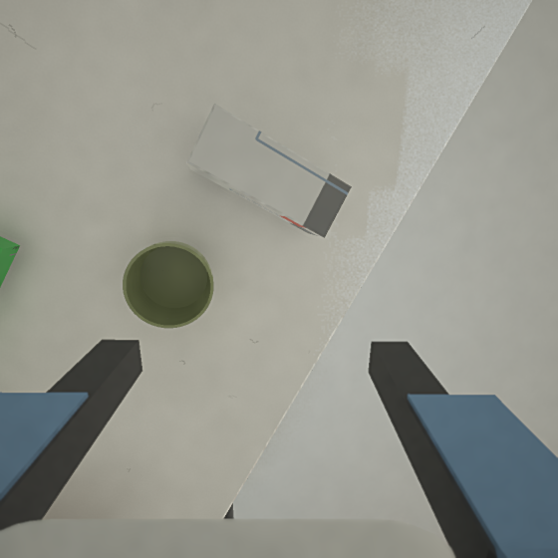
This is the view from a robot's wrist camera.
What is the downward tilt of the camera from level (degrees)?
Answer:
74
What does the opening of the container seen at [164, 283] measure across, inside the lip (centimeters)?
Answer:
3.4
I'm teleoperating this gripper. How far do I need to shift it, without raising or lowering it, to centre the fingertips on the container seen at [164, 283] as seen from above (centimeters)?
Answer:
3.8
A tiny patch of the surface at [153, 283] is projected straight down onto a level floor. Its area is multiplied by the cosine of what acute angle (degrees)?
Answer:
0
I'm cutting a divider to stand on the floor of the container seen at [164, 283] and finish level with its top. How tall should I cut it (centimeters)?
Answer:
2.0
